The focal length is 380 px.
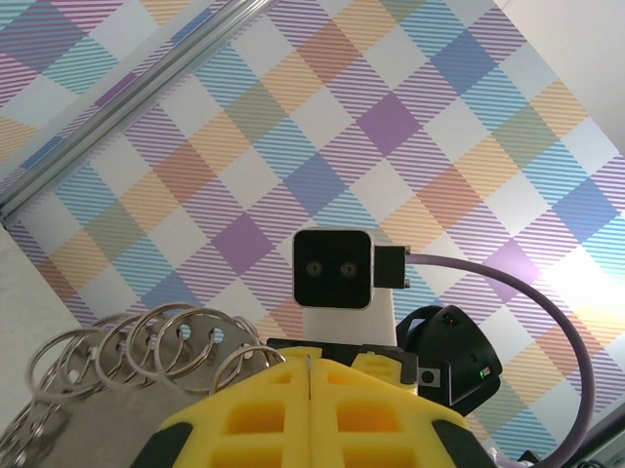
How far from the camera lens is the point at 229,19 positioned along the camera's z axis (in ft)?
2.263

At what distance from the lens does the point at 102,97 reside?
2.201ft

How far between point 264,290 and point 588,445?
0.649 metres

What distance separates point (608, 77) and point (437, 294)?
1.997 meters

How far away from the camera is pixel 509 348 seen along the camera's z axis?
708 millimetres

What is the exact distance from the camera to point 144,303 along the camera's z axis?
0.729 m

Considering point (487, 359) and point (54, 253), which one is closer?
point (487, 359)

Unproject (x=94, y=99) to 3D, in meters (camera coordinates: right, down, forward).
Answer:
(-0.371, -0.236, 0.662)

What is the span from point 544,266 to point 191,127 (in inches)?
27.82

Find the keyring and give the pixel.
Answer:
(146, 341)

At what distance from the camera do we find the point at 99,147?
72.3 centimetres

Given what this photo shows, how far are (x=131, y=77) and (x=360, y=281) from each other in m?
0.667

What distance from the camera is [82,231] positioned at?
73.2cm

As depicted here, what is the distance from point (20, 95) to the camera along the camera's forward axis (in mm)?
551

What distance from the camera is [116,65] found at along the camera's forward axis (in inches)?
24.85

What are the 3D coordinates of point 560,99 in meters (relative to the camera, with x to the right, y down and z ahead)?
(0.461, -0.247, 0.692)

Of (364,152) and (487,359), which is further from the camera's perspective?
(364,152)

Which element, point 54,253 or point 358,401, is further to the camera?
point 54,253
